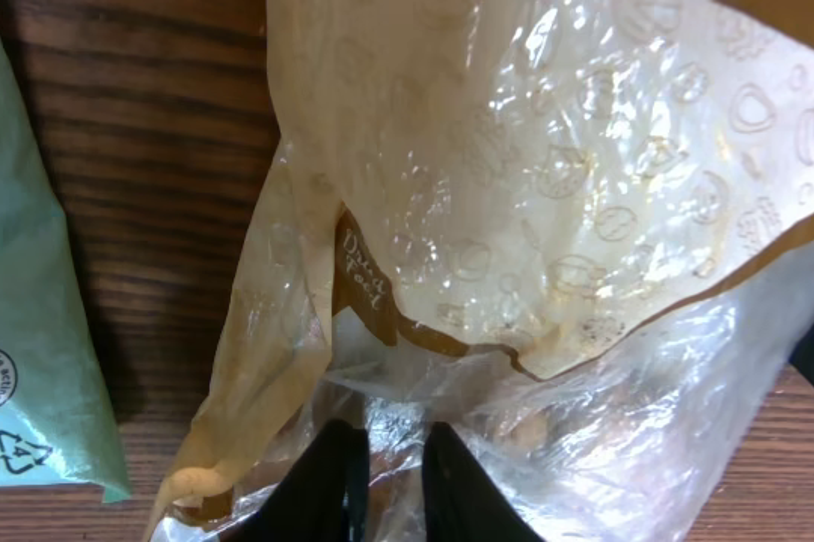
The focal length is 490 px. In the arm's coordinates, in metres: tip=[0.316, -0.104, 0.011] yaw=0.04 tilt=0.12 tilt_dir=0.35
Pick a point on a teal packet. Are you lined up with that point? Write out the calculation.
Teal packet: at (12, 426)
Spot straight below the gripper: (381, 413)
Offset right in the picture ≈ -0.064 m
Offset up in the picture ≈ 0.012 m, after correcting for the viewing angle (in raw pixels, the point is below the landing spot)
Picture right, in the arm's axes = (cos(yaw), sin(yaw)) = (cos(0.04), sin(0.04)) = (0.999, 0.040)
Picture up, in the arm's axes = (-sin(yaw), cos(yaw)) = (-0.040, 0.999)
Move = offset right × picture right + offset up × picture up = -0.064 × (0.999, 0.040) + 0.012 × (-0.040, 0.999) = (-0.064, 0.009) m
New position = tip + move = (0.316, -0.104) + (-0.064, 0.009) = (0.252, -0.095) m
Length of the move = √((-0.064)² + 0.009²) = 0.065 m
Lined up (within 0.02 m)? 0.065 ≥ 0.02, so no
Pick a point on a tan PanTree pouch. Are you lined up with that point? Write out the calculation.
Tan PanTree pouch: at (558, 160)
Spot straight below the gripper: (381, 413)
Offset right in the picture ≈ 0.033 m
Offset up in the picture ≈ 0.052 m
Picture right, in the arm's axes = (cos(yaw), sin(yaw)) = (cos(0.04), sin(0.04)) = (0.999, 0.040)
Picture up, in the arm's axes = (-sin(yaw), cos(yaw)) = (-0.040, 0.999)
Move = offset right × picture right + offset up × picture up = 0.033 × (0.999, 0.040) + 0.052 × (-0.040, 0.999) = (0.031, 0.053) m
New position = tip + move = (0.316, -0.104) + (0.031, 0.053) = (0.347, -0.051) m
Length of the move = √(0.031² + 0.053²) = 0.061 m
Lined up (within 0.02 m)? 0.061 ≥ 0.02, so no
